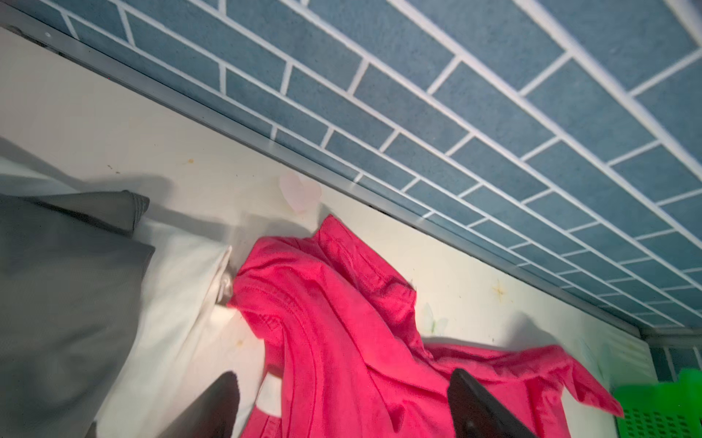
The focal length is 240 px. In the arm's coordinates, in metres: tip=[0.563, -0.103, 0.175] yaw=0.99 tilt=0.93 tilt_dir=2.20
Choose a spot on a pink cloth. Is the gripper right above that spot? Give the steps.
Pink cloth: at (323, 298)
Spot straight below the gripper: (264, 360)
Error right in the image ≈ 0.048 m
Error up in the image ≈ 0.053 m
Image right, in the arm's axes = (cos(yaw), sin(yaw)) = (cos(0.99), sin(0.99)) = (0.549, 0.836)
Image up, in the arm's axes = (-sin(yaw), cos(yaw)) = (-0.836, 0.549)
Move = error right · image right + error up · image up = 0.048 · (0.549, 0.836) + 0.053 · (-0.836, 0.549) = (-0.018, 0.069) m
New position = tip + move = (0.563, -0.103) + (-0.018, 0.069) = (0.545, -0.034) m
Distance to move = √((-0.018)² + 0.069²) = 0.071 m
Lined up (within 0.02 m)? 0.071 ≥ 0.02, so no
